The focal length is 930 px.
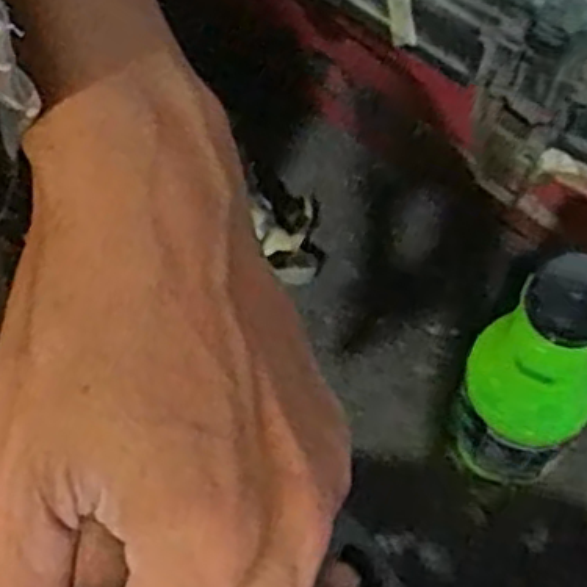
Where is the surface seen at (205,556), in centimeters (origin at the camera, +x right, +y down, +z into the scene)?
(-1.7, 5.1, 19.5)

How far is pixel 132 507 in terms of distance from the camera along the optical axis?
0.20 meters

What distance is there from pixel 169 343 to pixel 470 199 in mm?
353

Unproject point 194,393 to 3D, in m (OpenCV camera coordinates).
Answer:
(-0.021, 0.020, 0.201)

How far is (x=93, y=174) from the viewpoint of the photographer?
0.21 metres

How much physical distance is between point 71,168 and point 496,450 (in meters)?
0.29

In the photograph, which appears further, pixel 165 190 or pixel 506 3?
pixel 506 3

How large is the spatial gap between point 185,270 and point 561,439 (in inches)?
9.73

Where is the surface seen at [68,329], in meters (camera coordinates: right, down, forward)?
(-0.049, 0.007, 0.203)

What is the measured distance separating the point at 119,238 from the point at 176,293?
0.02m

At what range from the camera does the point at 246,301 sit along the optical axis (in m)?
0.22

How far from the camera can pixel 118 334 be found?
202mm

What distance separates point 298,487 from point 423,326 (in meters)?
0.33

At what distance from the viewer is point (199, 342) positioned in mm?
206

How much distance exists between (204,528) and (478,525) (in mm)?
323

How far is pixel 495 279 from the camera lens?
51.6 cm

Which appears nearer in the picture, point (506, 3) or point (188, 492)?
point (188, 492)

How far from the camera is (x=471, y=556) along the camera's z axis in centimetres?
48.6

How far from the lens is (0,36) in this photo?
6.01 inches

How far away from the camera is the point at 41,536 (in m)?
0.21
